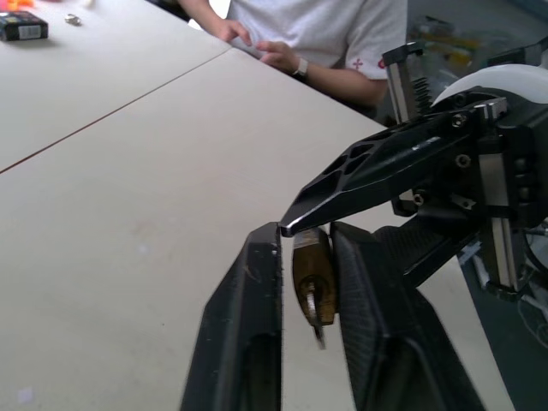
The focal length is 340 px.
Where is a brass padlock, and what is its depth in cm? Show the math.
Position in the image: (312, 268)
Endpoints: (307, 231), (322, 325)
Span in pixels = sqrt((322 - 307)^2 + (325 - 231)^2) = 95 px
Real span: about 2.5 cm
Depth = focal length * real span / span in pixels = 340 * 2.5 / 95 = 8.9 cm
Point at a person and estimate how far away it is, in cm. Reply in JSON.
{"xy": [317, 35], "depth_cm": 77.7}
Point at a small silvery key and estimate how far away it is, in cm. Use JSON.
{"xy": [317, 321], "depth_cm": 8.4}
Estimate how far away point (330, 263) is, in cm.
8.9
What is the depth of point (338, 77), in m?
0.785
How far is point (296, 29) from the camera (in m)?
0.777
